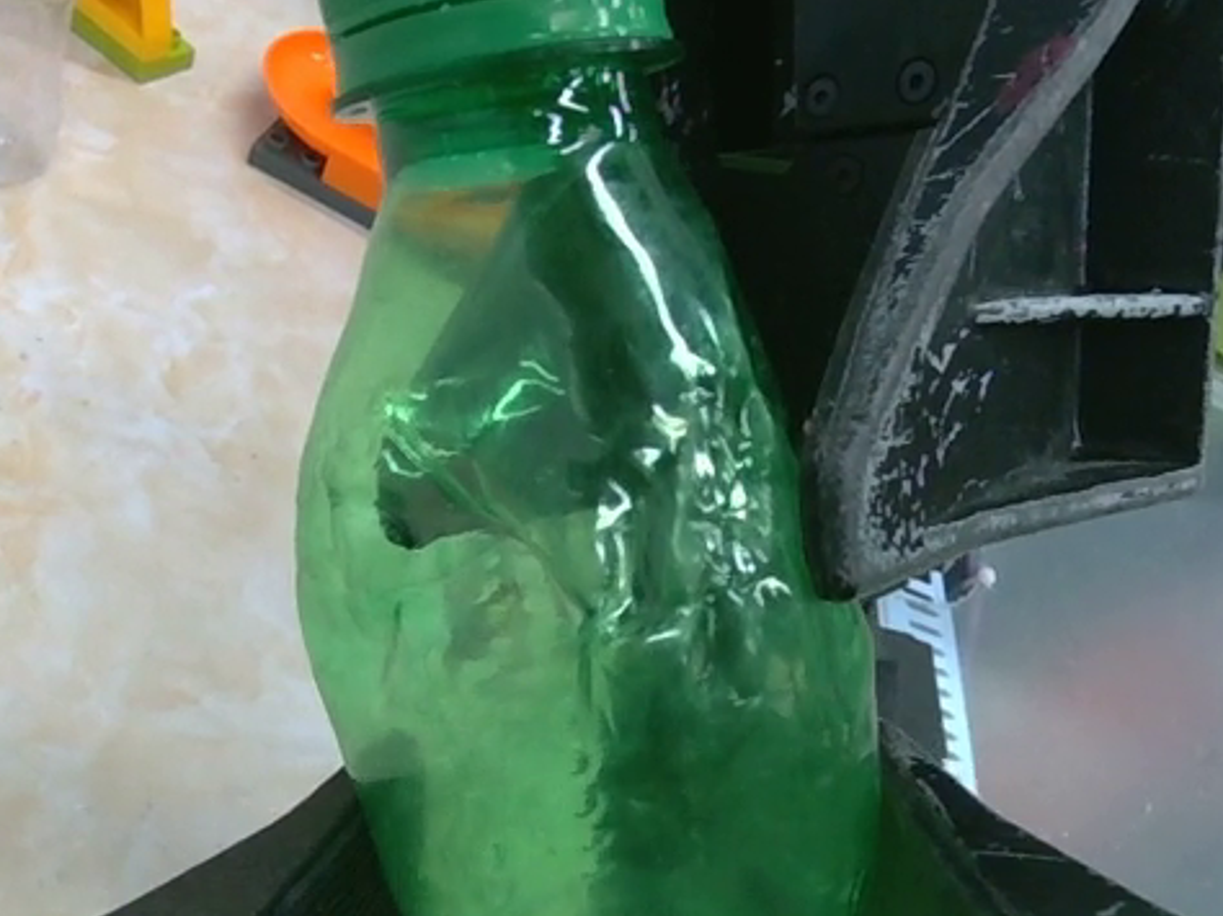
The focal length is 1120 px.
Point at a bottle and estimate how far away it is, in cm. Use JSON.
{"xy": [597, 679], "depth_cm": 9.6}
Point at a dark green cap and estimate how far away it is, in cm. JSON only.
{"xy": [401, 42], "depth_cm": 9.5}
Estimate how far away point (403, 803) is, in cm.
10.8
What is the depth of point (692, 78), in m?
0.166
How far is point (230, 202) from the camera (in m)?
0.460
